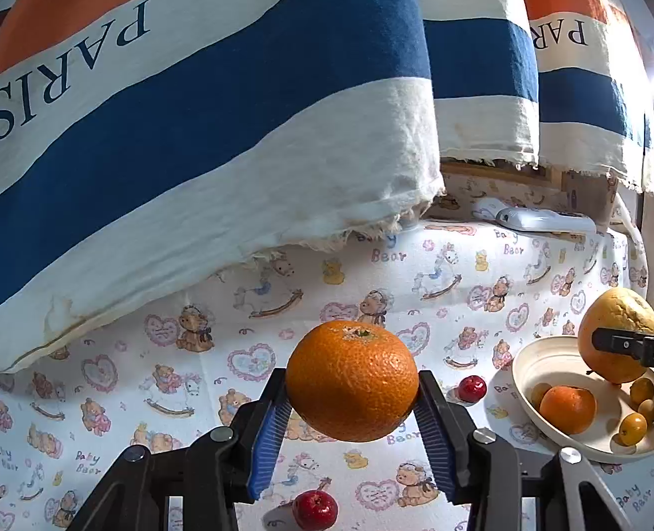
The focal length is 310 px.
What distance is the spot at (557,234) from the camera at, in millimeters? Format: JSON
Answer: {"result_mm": 265}
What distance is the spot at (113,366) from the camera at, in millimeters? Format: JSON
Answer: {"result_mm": 187}
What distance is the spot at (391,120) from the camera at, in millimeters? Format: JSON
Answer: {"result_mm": 95}
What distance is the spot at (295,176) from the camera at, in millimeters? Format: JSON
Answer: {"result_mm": 110}
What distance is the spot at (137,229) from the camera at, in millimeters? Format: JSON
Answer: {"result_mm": 124}
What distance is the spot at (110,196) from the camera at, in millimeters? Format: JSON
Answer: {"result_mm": 119}
